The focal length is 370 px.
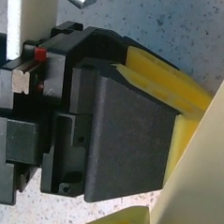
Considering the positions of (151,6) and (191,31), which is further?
(151,6)

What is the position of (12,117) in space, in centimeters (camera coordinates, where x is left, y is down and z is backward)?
(3.8, 0.2, -15.0)

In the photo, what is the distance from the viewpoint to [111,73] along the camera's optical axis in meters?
0.154

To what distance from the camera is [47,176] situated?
169mm

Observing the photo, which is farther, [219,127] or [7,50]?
[7,50]

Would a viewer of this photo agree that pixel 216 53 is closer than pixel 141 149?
No

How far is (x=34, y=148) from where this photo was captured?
0.499 ft

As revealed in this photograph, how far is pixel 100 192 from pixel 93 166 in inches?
0.51

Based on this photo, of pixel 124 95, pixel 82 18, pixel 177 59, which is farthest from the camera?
pixel 82 18

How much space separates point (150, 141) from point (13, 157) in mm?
55

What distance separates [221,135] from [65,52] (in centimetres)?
9.6

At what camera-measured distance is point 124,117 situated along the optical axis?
0.498 ft

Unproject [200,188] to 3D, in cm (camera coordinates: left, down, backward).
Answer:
(-1.9, 1.6, -7.6)

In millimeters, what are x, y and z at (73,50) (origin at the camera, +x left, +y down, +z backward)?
(16, -27, -164)

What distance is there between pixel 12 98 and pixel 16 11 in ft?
0.118

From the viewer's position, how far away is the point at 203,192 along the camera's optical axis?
0.245ft

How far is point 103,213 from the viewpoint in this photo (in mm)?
281

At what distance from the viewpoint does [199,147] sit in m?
0.083

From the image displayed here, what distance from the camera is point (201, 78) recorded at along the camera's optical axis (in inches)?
8.89

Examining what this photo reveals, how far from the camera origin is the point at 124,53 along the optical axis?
0.200 m

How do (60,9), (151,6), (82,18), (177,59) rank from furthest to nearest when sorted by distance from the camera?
(60,9) → (82,18) → (151,6) → (177,59)

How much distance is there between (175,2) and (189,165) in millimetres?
189

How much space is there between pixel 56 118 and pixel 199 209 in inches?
3.80
